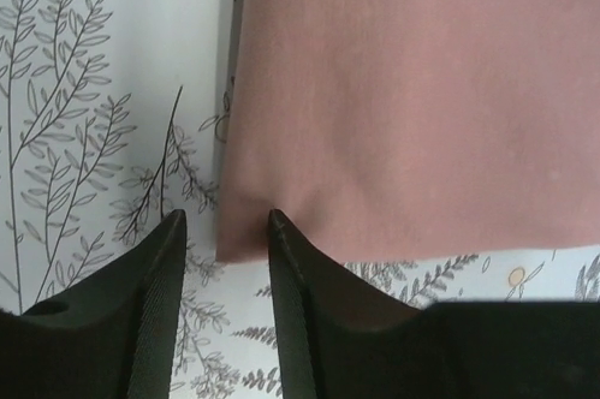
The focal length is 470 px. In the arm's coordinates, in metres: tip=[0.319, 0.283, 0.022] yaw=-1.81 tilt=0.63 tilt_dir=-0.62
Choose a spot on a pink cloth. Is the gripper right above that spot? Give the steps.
Pink cloth: pixel (423, 105)
Going straight down, the gripper lands at: (223, 215)
Error right in the image ≈ 0.069 m
Error up in the image ≈ 0.033 m
Image right, in the arm's axes = (cos(yaw), sin(yaw)) = (cos(-1.81), sin(-1.81)) = (-0.237, -0.972)
Image up, in the arm's axes = (-sin(yaw), cos(yaw)) = (0.972, -0.237)
Move = error right × image right + error up × image up = 0.069 × (-0.237, -0.972) + 0.033 × (0.972, -0.237) = (0.016, -0.075) m
Goal = tip + move = (0.319, 0.283) + (0.016, -0.075) = (0.335, 0.208) m
Length of the move = √(0.016² + (-0.075)²) = 0.077 m
Lined up (within 0.02 m)? 0.077 ≥ 0.02, so no
